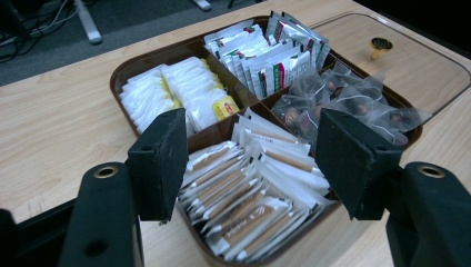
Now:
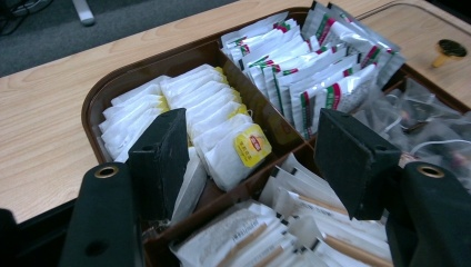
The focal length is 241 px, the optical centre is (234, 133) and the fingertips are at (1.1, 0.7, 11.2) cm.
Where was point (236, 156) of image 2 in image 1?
[214, 116]
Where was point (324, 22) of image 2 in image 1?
[279, 25]
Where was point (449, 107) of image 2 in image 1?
[361, 78]
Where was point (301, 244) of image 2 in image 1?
[250, 155]
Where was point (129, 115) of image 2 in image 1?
[139, 89]
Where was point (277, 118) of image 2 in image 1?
[244, 92]
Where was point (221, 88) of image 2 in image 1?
[204, 72]
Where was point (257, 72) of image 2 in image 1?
[229, 60]
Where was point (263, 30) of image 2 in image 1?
[236, 32]
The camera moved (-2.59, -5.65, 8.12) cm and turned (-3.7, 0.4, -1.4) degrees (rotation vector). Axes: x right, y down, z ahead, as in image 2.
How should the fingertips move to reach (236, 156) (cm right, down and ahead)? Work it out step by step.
In image 1: (214, 116)
Lens distortion: small
Without the rotation = (214, 116) rotated by (3.7, -0.4, 1.4) degrees = (213, 100)
Disparity in y = 100 − 156 = -56 px
Pixels from centre = 100 − 133 = -33 px
Depth = (focal length × move down − pixels from centre × move ahead) / disparity = (241 × (-5.65) − (-33) × 8.12) / (-56) = (-1361.65 − (-267.96)) / (-56) = -1093.69 / (-56) = 19.5 cm
Right of the camera = (x − centre x) × depth / focal length = (236 − 234) × 19.5 / 241 = 0.2 cm
Down from the camera = (y − centre y) × depth / focal length = (156 − 133) × 19.5 / 241 = 1.9 cm
Offset = (right, down, depth) − fingertips = (0.2, 1.9, 19.5) − (1.1, 0.7, 11.2) = (-0.9, 1.2, 8.3) cm
Between the fingers? no
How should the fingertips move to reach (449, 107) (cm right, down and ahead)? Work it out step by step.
In image 1: (361, 78)
Lens distortion: small
Without the rotation = (361, 78) rotated by (3.7, -0.4, 1.4) degrees = (362, 65)
Disparity in x = 362 − 449 = -87 px
Pixels from centre = 362 − 234 = 128 px
Depth = (focal length × move right − pixels from centre × move ahead) / disparity = (241 × (-2.59) − 128 × 8.12) / (-87) = (-624.19 − 1039.36) / (-87) = -1663.55 / (-87) = 19.1 cm
Right of the camera ≈ 17.2 cm
Down from the camera ≈ -2.1 cm
Offset = (right, down, depth) − fingertips = (17.2, -2.1, 19.1) − (1.1, 0.7, 11.2) = (16.1, -2.8, 7.9) cm
Between the fingers? no
